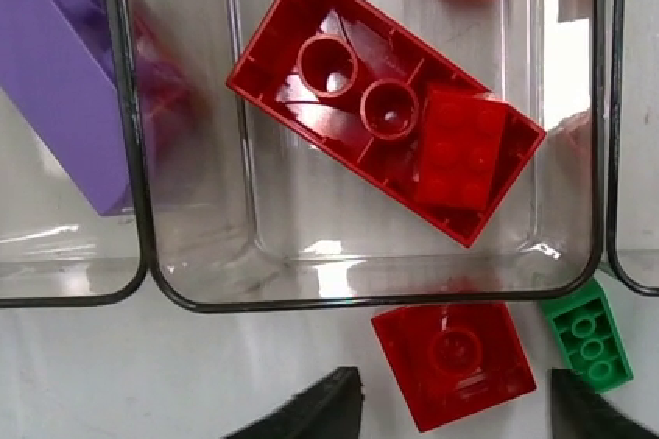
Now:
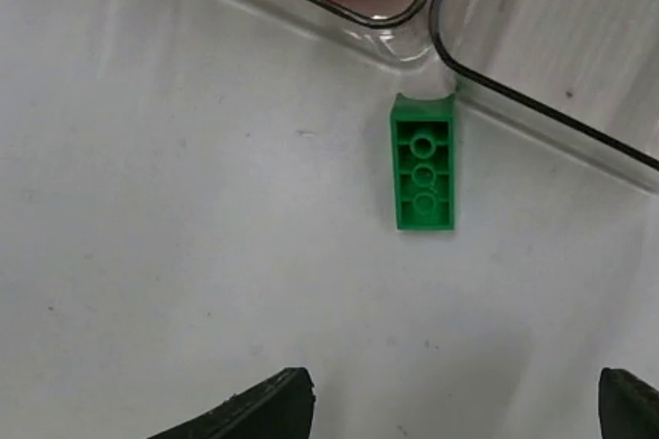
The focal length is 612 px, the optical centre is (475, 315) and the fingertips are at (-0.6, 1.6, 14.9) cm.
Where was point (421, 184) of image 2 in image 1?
[591, 356]
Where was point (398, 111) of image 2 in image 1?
[553, 310]
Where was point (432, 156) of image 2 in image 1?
[595, 330]
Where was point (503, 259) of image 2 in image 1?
out of view
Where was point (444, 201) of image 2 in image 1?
[615, 358]
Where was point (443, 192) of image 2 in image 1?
[611, 352]
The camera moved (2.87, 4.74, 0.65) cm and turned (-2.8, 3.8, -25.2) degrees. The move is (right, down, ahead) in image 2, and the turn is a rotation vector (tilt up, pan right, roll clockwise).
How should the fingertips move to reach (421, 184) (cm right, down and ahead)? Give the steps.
Match in image 1: (591, 356)
Lens distortion: small
With the camera's turn undone = (591, 356) rotated by (2.8, -3.8, 25.2) degrees = (529, 363)
Disparity in y = 363 − 184 = 179 px
Pixels from centre = 363 − 315 = 48 px
Depth = (focal length × move down − pixels from centre × move ahead) ÷ disparity = (612 × 4.74 − 48 × 0.65) ÷ 179 = (2900.88 − 31.2) ÷ 179 = 2869.68 ÷ 179 = 16.0 cm
Right of the camera = (x − centre x) × depth ÷ focal length = (421 − 475) × 16.0 ÷ 612 = -1.4 cm
Down from the camera = (y − centre y) × depth ÷ focal length = (184 − 315) × 16.0 ÷ 612 = -3.4 cm
Offset = (right, down, depth) − fingertips = (-1.4, -3.4, 16.0) − (-0.6, 1.6, 14.9) = (-0.8, -5.0, 1.1) cm
Between the fingers? no
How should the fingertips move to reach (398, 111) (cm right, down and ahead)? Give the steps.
Match in image 1: (553, 310)
Lens distortion: small
With the camera's turn undone = (553, 310) rotated by (2.8, -3.8, 25.2) degrees = (515, 306)
Disparity in y = 306 − 111 = 195 px
Pixels from centre = 306 − 315 = -9 px
Depth = (focal length × move down − pixels from centre × move ahead) ÷ disparity = (612 × 4.74 − (-9) × 0.65) ÷ 195 = (2900.88 − (-5.85)) ÷ 195 = 2906.73 ÷ 195 = 14.9 cm
Right of the camera = (x − centre x) × depth ÷ focal length = (398 − 475) × 14.9 ÷ 612 = -1.9 cm
Down from the camera = (y − centre y) × depth ÷ focal length = (111 − 315) × 14.9 ÷ 612 = -5.0 cm
Offset = (right, down, depth) − fingertips = (-1.9, -5.0, 14.9) − (-0.6, 1.6, 14.9) = (-1.3, -6.6, 0.0) cm
Between the fingers? no
